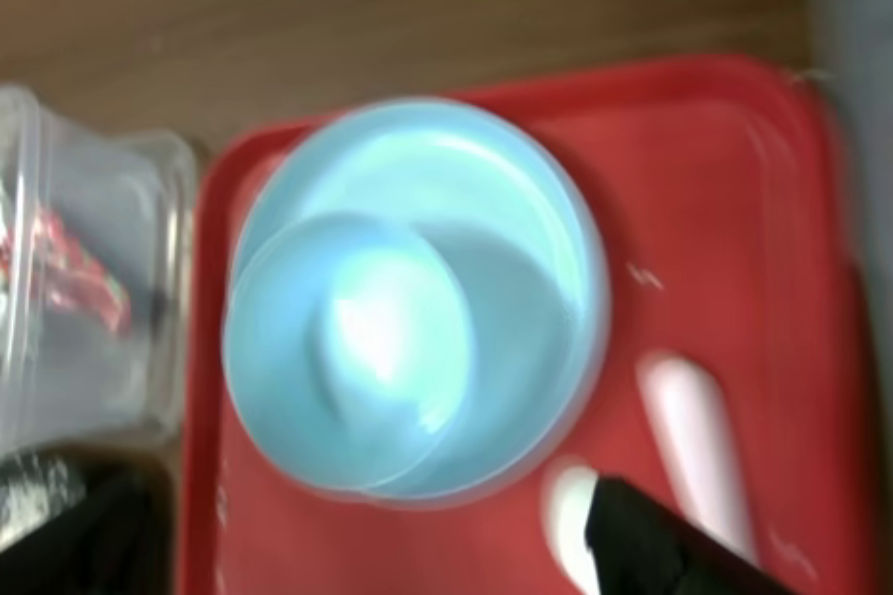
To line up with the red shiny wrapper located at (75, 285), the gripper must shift left.
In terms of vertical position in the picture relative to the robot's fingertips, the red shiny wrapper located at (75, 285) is further up.
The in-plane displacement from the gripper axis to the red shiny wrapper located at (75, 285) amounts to 15.1 centimetres left and 6.5 centimetres down.
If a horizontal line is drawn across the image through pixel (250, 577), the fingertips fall above it.
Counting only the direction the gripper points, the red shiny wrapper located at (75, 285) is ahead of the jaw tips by 21.2 centimetres.
